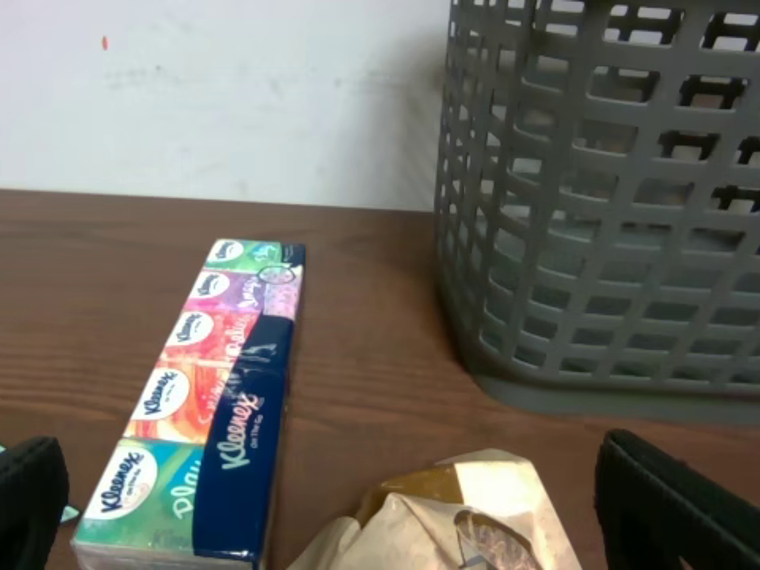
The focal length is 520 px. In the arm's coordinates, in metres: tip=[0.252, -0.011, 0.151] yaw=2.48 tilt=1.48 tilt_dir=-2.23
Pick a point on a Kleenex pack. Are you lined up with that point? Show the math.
Kleenex pack: at (214, 402)
Where the gripper would land if lowered straight down: below the picture
Error right in the picture ≈ -0.041 m
Error up in the picture ≈ 0.126 m
Picture right, in the arm's axes = (cos(yaw), sin(yaw)) = (cos(2.48), sin(2.48)) = (-0.789, 0.614)
Picture up, in the arm's axes = (-sin(yaw), cos(yaw)) = (-0.614, -0.789)
Move = error right × picture right + error up × picture up = -0.041 × (-0.789, 0.614) + 0.126 × (-0.614, -0.789) = (-0.045, -0.125) m
Goal = tip + move = (0.252, -0.011) + (-0.045, -0.125) = (0.207, -0.136) m
Length of the move = √((-0.045)² + (-0.125)²) = 0.133 m
Lined up (within 0.02 m)? 0.133 ≥ 0.02, so no
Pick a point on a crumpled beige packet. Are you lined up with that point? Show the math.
Crumpled beige packet: at (472, 515)
Where the gripper would land if lowered straight down: below the picture
Error right in the picture ≈ 0.077 m
Error up in the picture ≈ 0.073 m
Picture right, in the arm's axes = (cos(yaw), sin(yaw)) = (cos(2.48), sin(2.48)) = (-0.789, 0.614)
Picture up, in the arm's axes = (-sin(yaw), cos(yaw)) = (-0.614, -0.789)
Move = error right × picture right + error up × picture up = 0.077 × (-0.789, 0.614) + 0.073 × (-0.614, -0.789) = (-0.106, -0.010) m
Goal = tip + move = (0.252, -0.011) + (-0.106, -0.010) = (0.146, -0.021) m
Length of the move = √((-0.106)² + (-0.010)²) = 0.106 m
Lined up (within 0.02 m)? 0.106 ≥ 0.02, so no
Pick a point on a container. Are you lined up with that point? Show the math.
Container: at (637, 206)
Where the gripper would land if lowered straight down: below the picture
Error right in the picture ≈ 0.154 m
Error up in the picture ≈ 0.163 m
Picture right, in the arm's axes = (cos(yaw), sin(yaw)) = (cos(2.48), sin(2.48)) = (-0.789, 0.614)
Picture up, in the arm's axes = (-sin(yaw), cos(yaw)) = (-0.614, -0.789)
Move = error right × picture right + error up × picture up = 0.154 × (-0.789, 0.614) + 0.163 × (-0.614, -0.789) = (-0.222, -0.034) m
Goal = tip + move = (0.252, -0.011) + (-0.222, -0.034) = (0.030, -0.045) m
Length of the move = √((-0.222)² + (-0.034)²) = 0.225 m
Lined up (within 0.02 m)? 0.225 ≥ 0.02, so no
